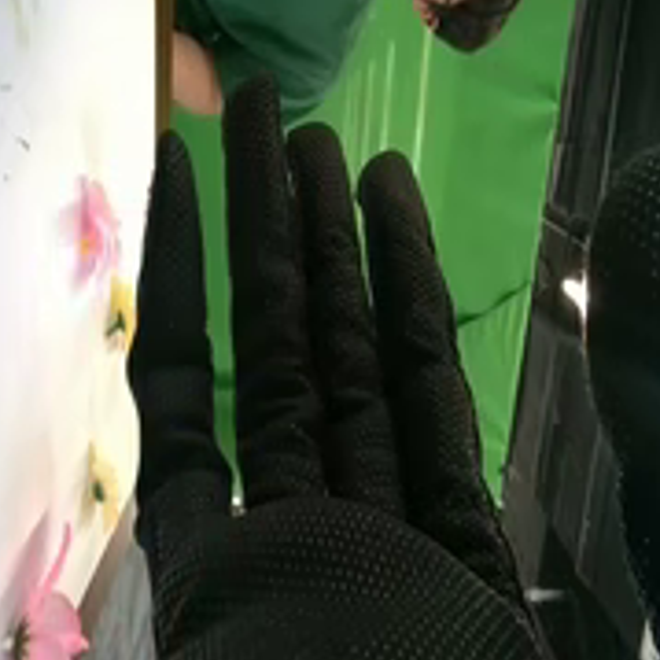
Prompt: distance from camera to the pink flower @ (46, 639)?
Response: 247 millimeters

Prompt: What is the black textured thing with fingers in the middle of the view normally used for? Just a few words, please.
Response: Covering and protecting a hand

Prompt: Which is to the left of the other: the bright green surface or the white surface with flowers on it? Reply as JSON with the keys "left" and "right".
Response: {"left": "white surface with flowers", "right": "bright green surface"}

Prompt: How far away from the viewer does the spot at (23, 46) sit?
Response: 226 millimeters

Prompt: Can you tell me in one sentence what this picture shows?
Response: A black-gloved hand with its fingers extended is seen up close in front of a bright green surface, with a white floral surface on the left and dark surfaces on the right.

